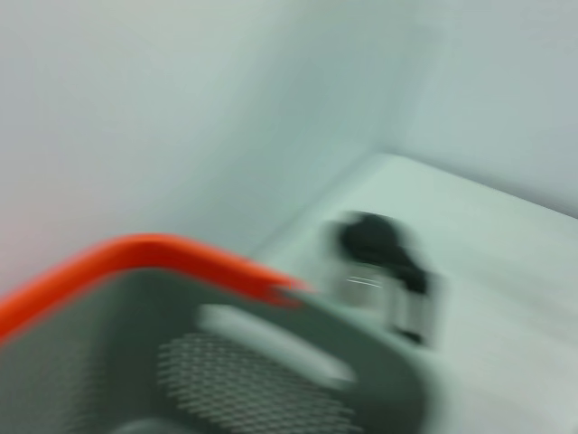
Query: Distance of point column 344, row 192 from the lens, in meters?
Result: Roughly 0.801 m
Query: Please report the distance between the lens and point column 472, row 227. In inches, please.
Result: Roughly 30.3 in
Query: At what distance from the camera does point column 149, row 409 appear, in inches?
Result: Roughly 18.3 in
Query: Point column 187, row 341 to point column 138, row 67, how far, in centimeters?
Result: Roughly 20.1 cm
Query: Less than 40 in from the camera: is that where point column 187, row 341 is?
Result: Yes
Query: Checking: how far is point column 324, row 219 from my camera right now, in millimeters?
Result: Roughly 744 mm
